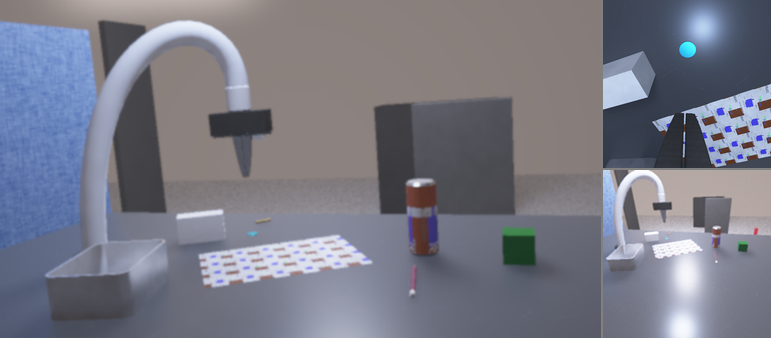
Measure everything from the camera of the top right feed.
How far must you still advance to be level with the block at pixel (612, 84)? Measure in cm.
About 7.1 cm along the axis.

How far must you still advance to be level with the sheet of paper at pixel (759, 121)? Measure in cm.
About 13.3 cm along the axis.

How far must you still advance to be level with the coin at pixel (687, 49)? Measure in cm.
About 12.9 cm along the axis.

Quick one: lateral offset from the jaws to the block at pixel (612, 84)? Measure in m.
My estimate is 0.089 m left.

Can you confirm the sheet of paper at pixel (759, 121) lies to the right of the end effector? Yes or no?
Yes.

